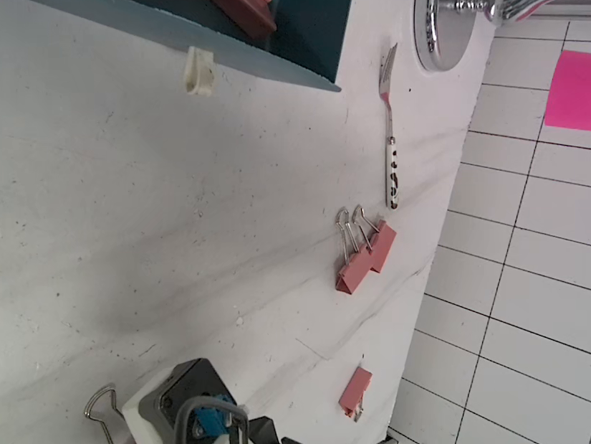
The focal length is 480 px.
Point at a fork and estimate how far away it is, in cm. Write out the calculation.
Pixel: (385, 68)
Opposite edges: (387, 52), (390, 209)
Size in pixels = √((390 - 387)² + (209 - 52)²) = 157 px
True size ≈ 17.0 cm
Distance = focal length · true size / size in pixels = 480 · 17.0 / 157 = 52.0 cm
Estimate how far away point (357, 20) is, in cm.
43.4
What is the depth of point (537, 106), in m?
0.796
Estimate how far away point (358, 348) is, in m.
0.605
